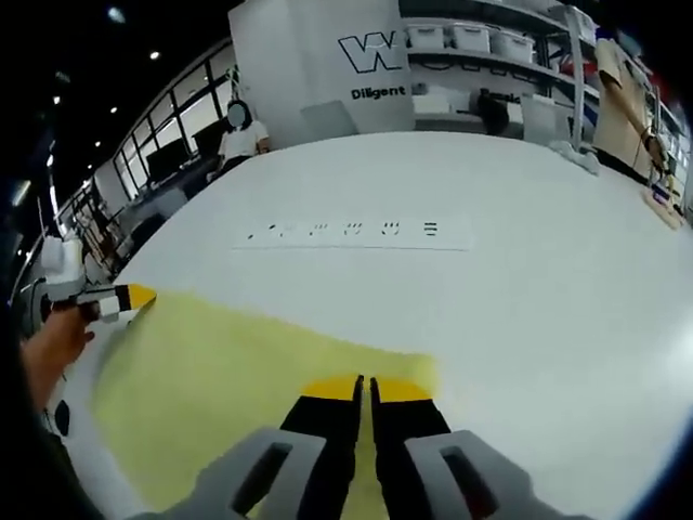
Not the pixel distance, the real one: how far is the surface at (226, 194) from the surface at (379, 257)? About 47.5 centimetres.
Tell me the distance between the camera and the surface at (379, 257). About 21.3 centimetres.
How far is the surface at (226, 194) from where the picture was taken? About 47.7 centimetres.
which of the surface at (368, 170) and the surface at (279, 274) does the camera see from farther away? The surface at (368, 170).
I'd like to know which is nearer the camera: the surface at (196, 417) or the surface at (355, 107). The surface at (196, 417).
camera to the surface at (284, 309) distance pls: About 18.6 centimetres.
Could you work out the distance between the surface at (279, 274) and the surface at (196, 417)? About 15.7 centimetres.
